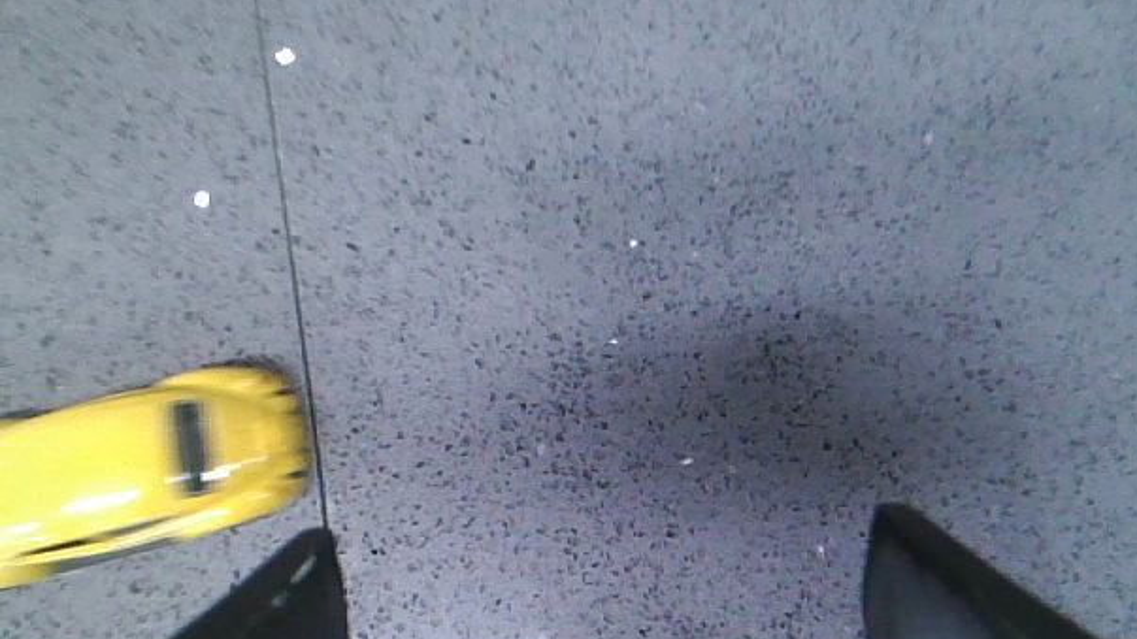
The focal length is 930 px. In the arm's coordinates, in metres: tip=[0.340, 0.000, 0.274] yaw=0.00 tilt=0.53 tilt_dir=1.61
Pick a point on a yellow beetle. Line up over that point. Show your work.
Yellow beetle: pixel (191, 455)
Spot straight below the gripper: (633, 535)
Gap right in the image ≈ -0.120 m
Gap up in the image ≈ 0.026 m
Image right, in the arm's axes = (cos(yaw), sin(yaw)) = (cos(0.00), sin(0.00)) = (1.000, 0.000)
Image up, in the arm's axes = (-sin(yaw), cos(yaw)) = (0.000, 1.000)
Move = gap right × image right + gap up × image up = -0.120 × (1.000, 0.000) + 0.026 × (0.000, 1.000) = (-0.120, 0.026) m
Goal = tip + move = (0.340, 0.000) + (-0.120, 0.026) = (0.220, 0.026) m
Distance to move = √((-0.120)² + 0.026²) = 0.123 m
Lined up already (within 0.02 m)? 0.123 ≥ 0.02, so no
